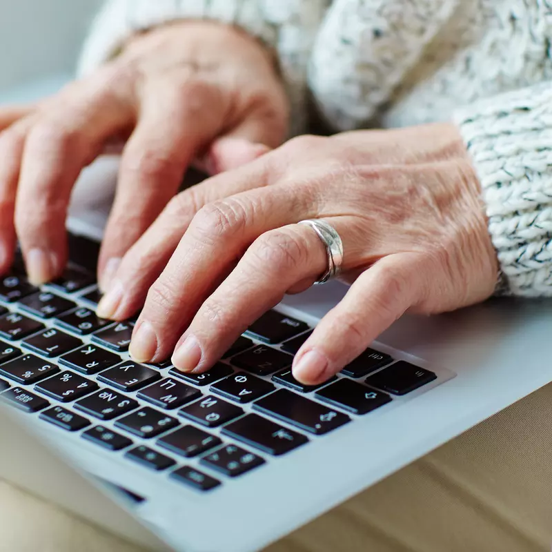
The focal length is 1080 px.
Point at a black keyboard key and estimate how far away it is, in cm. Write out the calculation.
Pixel: (301, 412)
Endpoints: (257, 401), (350, 421)
Size in pixels = sqrt((350 - 257)^2 + (421 - 401)^2) = 95 px
True size ≈ 2.9 cm
Distance = focal length * true size / size in pixels = 1080 * 2.9 / 95 = 33.0 cm
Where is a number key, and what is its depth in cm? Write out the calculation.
Pixel: (106, 404)
Endpoints: (74, 405), (138, 403)
Size in pixels = sqrt((138 - 74)^2 + (405 - 403)^2) = 64 px
True size ≈ 2.0 cm
Distance = focal length * true size / size in pixels = 1080 * 2.0 / 64 = 33.8 cm
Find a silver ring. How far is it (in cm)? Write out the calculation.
Pixel: (329, 245)
Endpoints: (320, 219), (336, 277)
Size in pixels = sqrt((336 - 320)^2 + (277 - 219)^2) = 60 px
True size ≈ 2.1 cm
Distance = focal length * true size / size in pixels = 1080 * 2.1 / 60 = 37.8 cm
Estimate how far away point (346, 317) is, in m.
0.359
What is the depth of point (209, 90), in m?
0.500
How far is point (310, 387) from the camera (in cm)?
34.8
